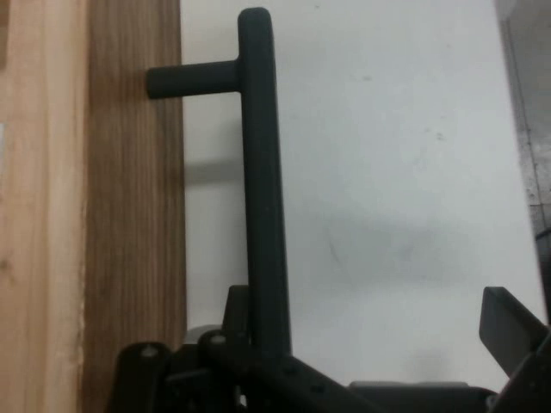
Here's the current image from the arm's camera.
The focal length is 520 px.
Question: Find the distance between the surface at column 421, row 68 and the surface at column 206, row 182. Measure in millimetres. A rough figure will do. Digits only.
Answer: 133

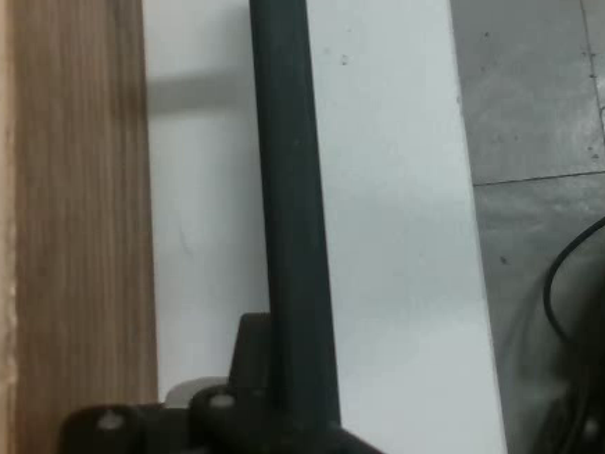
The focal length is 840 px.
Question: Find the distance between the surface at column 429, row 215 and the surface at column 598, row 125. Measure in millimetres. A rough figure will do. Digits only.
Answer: 659

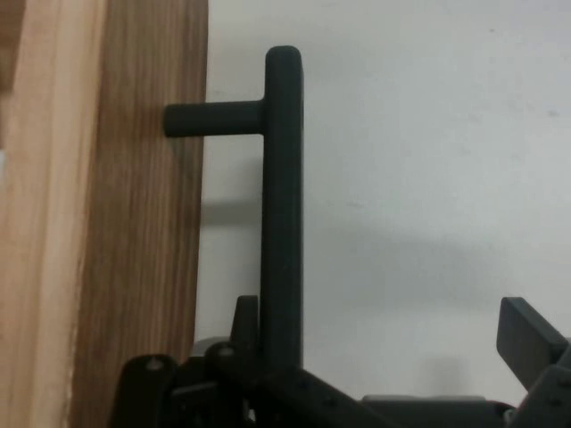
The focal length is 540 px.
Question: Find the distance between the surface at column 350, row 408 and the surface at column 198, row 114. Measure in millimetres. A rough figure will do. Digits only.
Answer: 132

